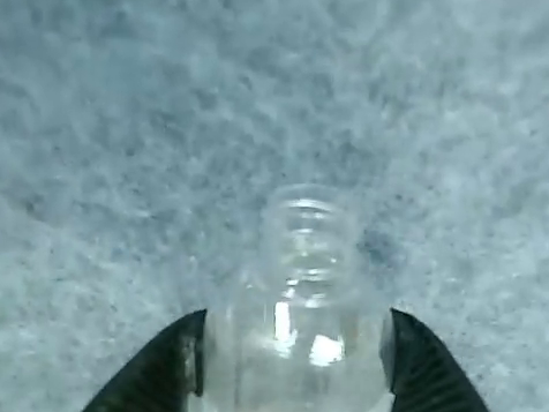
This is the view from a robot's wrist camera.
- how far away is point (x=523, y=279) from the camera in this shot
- 11.8 cm.
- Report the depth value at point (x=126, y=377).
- 9.5 cm.
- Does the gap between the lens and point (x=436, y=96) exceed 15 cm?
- No.
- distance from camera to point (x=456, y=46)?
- 10.0 cm.
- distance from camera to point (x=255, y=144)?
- 11.2 cm.
